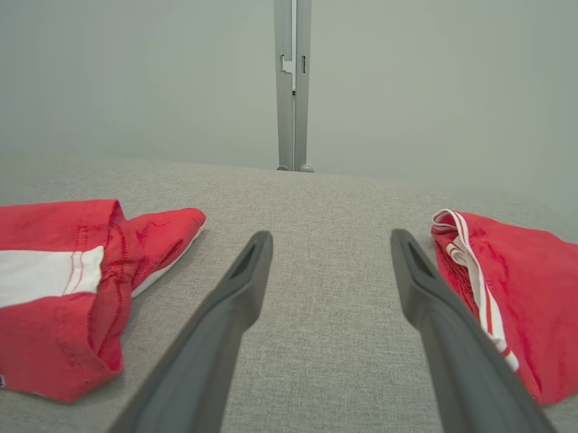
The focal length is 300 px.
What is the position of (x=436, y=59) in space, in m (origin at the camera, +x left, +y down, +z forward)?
(-0.323, -0.347, 0.617)

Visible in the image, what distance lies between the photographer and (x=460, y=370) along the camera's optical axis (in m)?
0.058

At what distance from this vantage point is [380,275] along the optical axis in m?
0.260

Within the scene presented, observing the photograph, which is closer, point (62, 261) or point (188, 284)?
point (62, 261)

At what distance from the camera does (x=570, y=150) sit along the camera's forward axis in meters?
0.655

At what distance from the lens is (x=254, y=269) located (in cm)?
9.0

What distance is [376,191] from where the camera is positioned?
1.341 ft

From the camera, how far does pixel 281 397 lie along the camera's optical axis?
0.181m

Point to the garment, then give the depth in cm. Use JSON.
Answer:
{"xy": [38, 288], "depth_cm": 18.0}

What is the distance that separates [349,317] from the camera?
22.3 cm

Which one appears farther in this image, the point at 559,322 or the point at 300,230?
the point at 300,230

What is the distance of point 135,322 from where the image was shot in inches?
8.83

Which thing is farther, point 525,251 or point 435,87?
point 435,87

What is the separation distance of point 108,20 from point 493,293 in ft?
2.904

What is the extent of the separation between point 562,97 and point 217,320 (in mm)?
884

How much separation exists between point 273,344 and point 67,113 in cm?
91.3

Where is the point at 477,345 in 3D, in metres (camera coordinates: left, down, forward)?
(-0.041, 0.028, 0.060)

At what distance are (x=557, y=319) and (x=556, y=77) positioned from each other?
0.685 m
